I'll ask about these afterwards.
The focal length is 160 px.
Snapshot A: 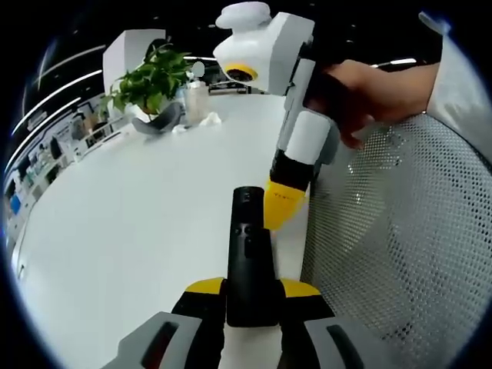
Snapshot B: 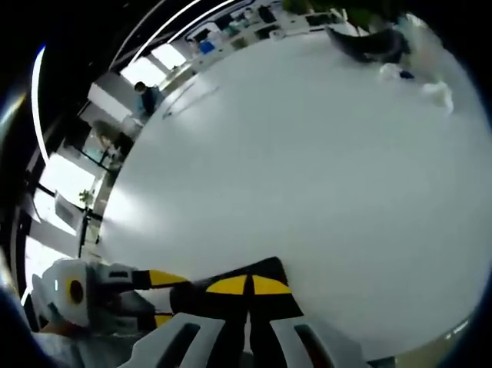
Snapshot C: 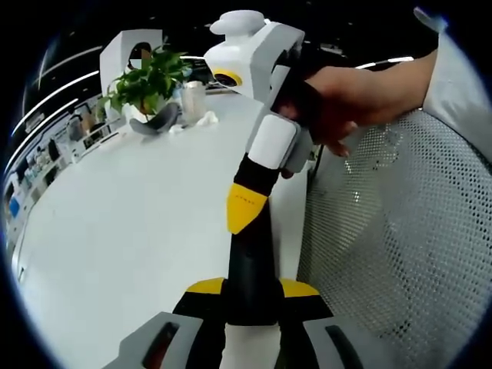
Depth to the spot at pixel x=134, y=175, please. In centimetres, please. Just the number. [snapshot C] 25.3
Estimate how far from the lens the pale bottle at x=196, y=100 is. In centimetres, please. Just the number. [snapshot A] 41.1
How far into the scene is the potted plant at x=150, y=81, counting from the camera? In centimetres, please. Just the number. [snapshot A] 33.2
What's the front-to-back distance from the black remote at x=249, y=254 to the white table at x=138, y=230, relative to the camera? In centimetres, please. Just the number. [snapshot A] 4.0
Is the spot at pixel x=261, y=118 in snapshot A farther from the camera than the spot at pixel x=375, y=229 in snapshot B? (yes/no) yes
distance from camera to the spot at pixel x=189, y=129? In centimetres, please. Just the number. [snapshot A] 43.3
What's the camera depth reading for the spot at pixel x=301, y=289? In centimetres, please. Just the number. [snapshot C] 8.5
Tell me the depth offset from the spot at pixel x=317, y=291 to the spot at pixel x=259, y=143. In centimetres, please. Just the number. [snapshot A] 24.5
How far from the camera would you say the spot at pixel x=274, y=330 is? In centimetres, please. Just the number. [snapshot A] 9.2
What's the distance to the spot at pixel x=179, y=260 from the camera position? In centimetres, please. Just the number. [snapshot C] 13.6
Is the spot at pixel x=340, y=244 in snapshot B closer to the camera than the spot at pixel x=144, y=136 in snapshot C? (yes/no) yes
